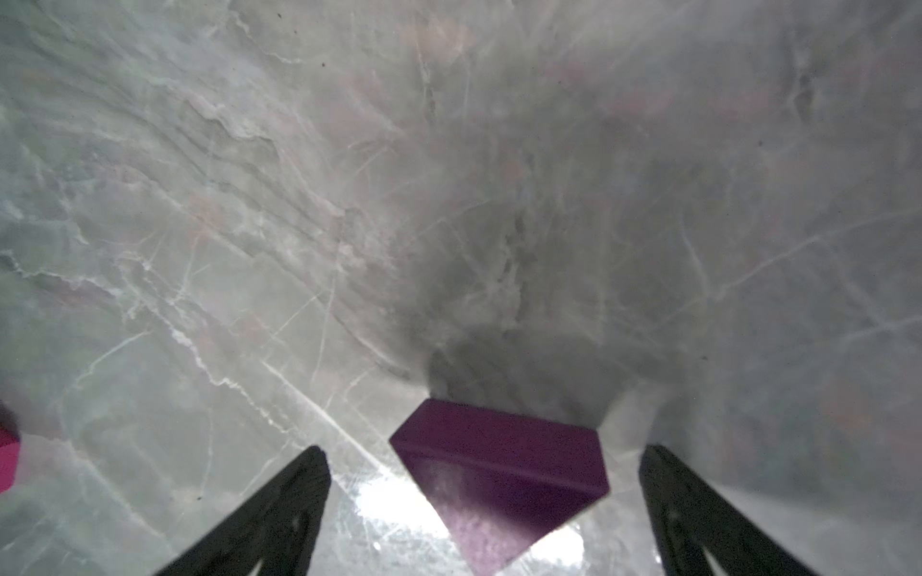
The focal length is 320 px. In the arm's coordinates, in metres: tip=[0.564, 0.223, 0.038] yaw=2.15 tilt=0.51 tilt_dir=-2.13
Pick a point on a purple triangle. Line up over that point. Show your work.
Purple triangle: pixel (498, 474)
Spot straight below the gripper: (481, 471)
Gap right in the picture ~ 0.006 m
Gap up in the picture ~ 0.006 m
Picture right, in the arm's axes = (cos(yaw), sin(yaw)) = (cos(2.15), sin(2.15)) = (-0.547, 0.837)
Picture up, in the arm's axes = (-sin(yaw), cos(yaw)) = (-0.837, -0.547)
Move = gap right * picture right + gap up * picture up = 0.006 * (-0.547, 0.837) + 0.006 * (-0.837, -0.547) = (-0.008, 0.002) m
Goal = tip + move = (0.564, 0.223) + (-0.008, 0.002) = (0.556, 0.225) m
Distance to move = sqrt((-0.008)**2 + 0.002**2) = 0.008 m
Lined up before moving (within 0.02 m)? 0.008 < 0.02, so yes
